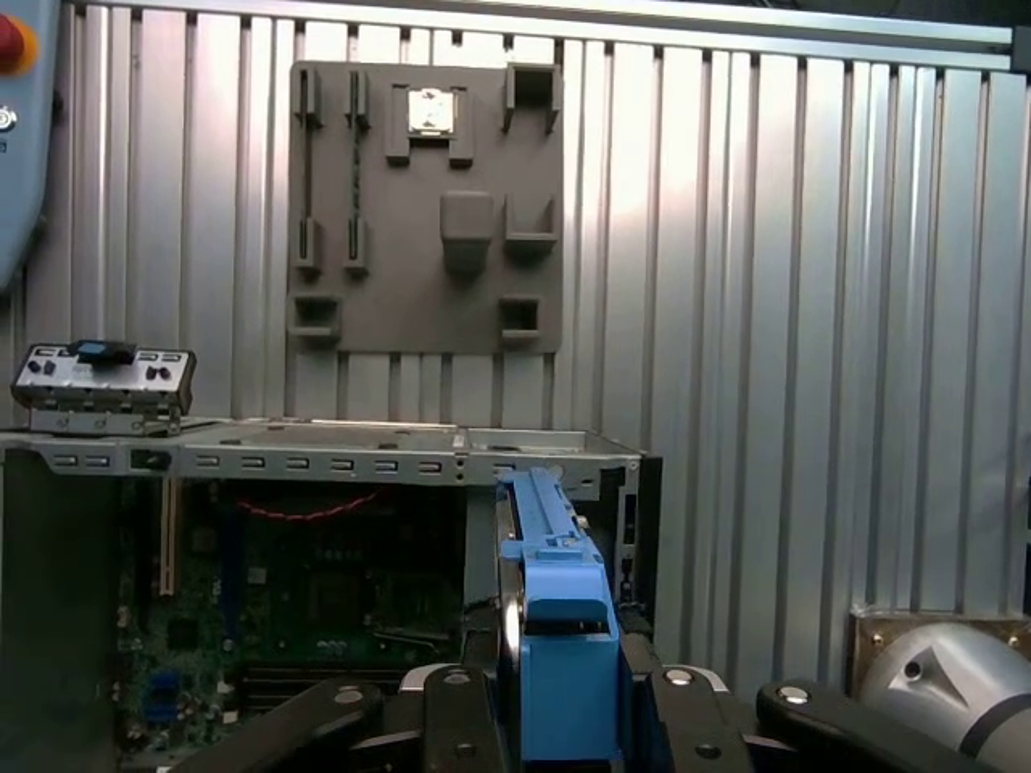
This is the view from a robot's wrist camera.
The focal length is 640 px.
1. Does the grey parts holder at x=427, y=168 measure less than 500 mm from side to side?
yep
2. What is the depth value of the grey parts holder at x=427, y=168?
I'd estimate 48.2 cm.
